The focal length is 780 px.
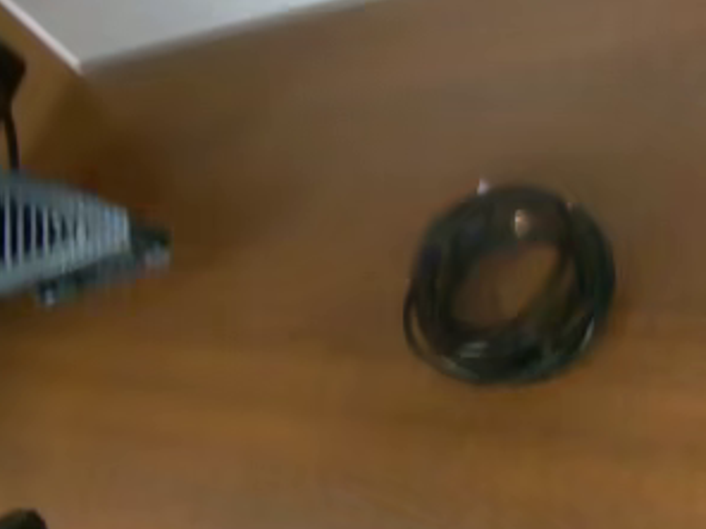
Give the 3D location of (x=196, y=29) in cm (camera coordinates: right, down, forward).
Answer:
(-18.9, -28.9, 98.4)

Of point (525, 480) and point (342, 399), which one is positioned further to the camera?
point (342, 399)

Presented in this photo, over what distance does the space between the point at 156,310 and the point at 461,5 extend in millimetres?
416

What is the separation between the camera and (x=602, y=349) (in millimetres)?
465

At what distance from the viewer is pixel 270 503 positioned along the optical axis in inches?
21.37

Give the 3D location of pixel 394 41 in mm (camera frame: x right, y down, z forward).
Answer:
(44, -225, 786)

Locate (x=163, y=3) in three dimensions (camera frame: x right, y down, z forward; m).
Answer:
(-0.224, -0.312, 0.962)

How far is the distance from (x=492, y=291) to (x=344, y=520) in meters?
0.184

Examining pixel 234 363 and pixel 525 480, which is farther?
pixel 234 363

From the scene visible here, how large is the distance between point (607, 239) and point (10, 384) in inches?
24.15

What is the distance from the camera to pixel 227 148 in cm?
84.3

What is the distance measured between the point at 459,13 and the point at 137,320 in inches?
16.85

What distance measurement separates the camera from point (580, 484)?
0.426 m

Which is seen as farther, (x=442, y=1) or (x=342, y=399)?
(x=442, y=1)

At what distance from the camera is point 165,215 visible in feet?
2.746

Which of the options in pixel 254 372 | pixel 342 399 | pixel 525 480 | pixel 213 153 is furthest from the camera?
pixel 213 153

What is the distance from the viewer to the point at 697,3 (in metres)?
0.584

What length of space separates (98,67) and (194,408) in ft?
2.215

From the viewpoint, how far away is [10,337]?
87.2 centimetres

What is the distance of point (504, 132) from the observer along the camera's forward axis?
0.623m

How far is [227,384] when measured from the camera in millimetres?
636

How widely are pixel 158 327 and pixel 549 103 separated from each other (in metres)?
0.401

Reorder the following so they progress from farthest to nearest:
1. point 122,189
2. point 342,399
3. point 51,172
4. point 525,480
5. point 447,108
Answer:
point 51,172 > point 122,189 > point 447,108 > point 342,399 > point 525,480
